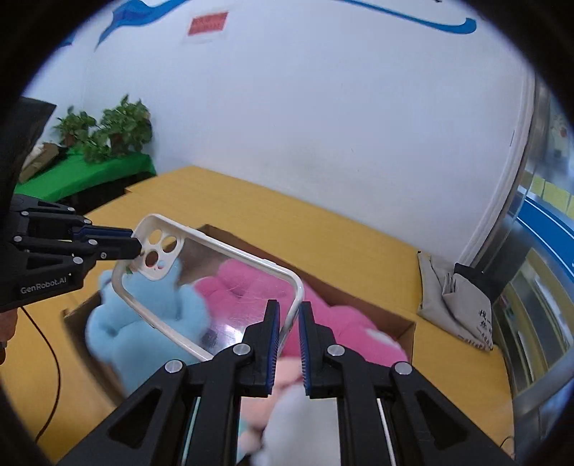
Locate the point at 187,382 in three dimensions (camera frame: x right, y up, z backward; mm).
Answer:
(-36, -48, -63)

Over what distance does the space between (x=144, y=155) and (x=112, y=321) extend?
121.3 centimetres

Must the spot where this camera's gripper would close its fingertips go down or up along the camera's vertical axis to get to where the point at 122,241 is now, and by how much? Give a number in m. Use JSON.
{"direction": "up", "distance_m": 0.042}

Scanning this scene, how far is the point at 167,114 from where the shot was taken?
915 mm

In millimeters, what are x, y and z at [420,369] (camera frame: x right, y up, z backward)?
(276, -251, -346)

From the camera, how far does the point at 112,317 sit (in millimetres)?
212

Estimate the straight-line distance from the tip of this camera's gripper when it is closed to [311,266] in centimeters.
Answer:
42.7

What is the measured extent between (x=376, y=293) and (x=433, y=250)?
1.598 feet

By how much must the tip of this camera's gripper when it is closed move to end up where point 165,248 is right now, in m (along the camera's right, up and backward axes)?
(-0.108, 0.037, -0.044)

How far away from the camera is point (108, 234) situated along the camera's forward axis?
12.3 centimetres

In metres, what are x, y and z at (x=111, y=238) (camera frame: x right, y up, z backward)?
(-0.125, 0.007, -0.120)

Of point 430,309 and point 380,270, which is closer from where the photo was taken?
point 430,309

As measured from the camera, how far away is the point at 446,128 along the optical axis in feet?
1.82

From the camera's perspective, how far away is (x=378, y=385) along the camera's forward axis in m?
0.06

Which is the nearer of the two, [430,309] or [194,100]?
[430,309]

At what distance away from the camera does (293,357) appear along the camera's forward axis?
216 mm

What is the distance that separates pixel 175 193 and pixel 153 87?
33.31 inches

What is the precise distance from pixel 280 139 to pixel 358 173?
13.29 inches

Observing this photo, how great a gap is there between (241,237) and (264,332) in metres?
0.51

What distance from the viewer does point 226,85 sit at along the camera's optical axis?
0.75 metres

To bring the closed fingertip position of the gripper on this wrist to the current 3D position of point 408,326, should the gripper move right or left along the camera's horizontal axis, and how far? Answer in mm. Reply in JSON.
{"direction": "right", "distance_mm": 215}

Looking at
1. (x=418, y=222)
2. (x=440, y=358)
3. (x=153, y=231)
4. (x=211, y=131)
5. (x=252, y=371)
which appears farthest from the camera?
(x=211, y=131)

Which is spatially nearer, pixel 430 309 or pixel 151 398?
pixel 151 398

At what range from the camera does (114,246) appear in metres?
0.12

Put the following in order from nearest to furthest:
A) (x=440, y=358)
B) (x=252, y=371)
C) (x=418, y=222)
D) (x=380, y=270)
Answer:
(x=252, y=371), (x=440, y=358), (x=380, y=270), (x=418, y=222)

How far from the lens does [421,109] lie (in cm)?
56.0

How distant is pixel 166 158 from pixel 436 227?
140.7 cm
